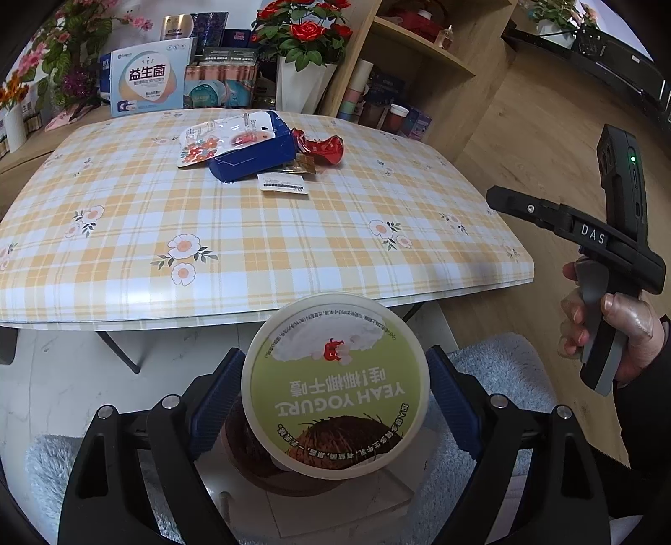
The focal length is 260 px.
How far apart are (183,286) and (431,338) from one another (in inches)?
34.50

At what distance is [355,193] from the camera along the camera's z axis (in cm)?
41.6

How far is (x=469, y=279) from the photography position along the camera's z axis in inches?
15.12

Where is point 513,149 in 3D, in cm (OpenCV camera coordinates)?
(59.9, -43.1, 62.5)

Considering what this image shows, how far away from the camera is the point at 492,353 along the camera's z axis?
33.0cm

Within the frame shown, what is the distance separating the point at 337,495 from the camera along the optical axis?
50.4cm

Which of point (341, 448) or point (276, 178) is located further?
point (276, 178)

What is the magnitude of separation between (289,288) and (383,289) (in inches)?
4.60

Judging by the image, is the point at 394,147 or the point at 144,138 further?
the point at 394,147

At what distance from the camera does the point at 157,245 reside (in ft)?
0.789

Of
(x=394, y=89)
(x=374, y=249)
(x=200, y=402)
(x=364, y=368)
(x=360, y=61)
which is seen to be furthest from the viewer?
(x=394, y=89)

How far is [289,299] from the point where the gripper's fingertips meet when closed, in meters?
0.143

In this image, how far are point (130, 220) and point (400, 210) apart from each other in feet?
1.361

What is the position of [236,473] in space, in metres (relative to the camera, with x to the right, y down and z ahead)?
(-0.239, 0.482, 0.468)

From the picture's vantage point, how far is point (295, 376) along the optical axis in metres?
0.097

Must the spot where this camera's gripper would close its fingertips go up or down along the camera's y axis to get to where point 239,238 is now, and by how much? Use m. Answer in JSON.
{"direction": "up", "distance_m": 0.081}

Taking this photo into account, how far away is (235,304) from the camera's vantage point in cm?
24.4

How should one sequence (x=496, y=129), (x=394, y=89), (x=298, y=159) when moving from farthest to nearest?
1. (x=394, y=89)
2. (x=496, y=129)
3. (x=298, y=159)

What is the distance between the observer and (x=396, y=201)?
444 millimetres

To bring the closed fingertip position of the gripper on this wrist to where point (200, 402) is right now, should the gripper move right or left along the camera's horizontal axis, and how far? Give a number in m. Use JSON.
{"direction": "left", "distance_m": 0.043}

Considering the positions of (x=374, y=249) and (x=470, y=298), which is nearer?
(x=374, y=249)

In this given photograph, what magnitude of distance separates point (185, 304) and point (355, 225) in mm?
246

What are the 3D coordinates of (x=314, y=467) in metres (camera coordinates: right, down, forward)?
(-0.007, 0.074, 0.081)

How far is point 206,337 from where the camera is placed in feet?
2.199

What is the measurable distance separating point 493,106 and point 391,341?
3.323 feet

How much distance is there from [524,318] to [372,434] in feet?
2.689

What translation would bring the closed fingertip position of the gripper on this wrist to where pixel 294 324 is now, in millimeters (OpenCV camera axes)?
(-16, -16, -24)
